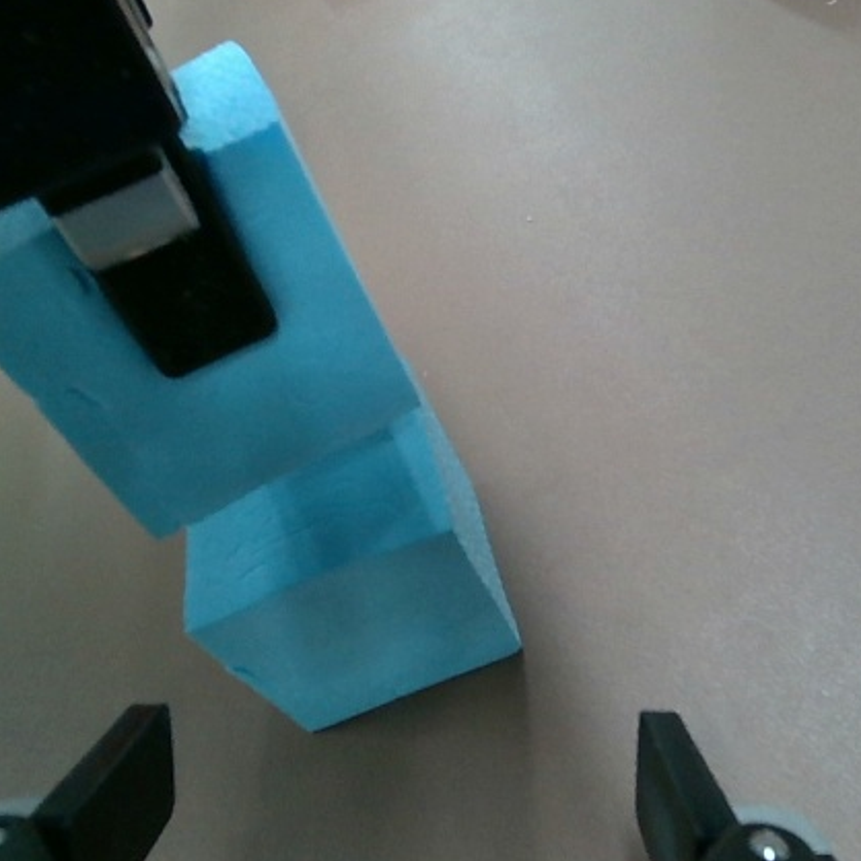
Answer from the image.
Query: On which side, left or right, of the fingers is the blue block at column 342, row 588?
Result: left
Query: you need to point at the blue block at column 342, row 588 - up or down in your camera picture?
Result: up
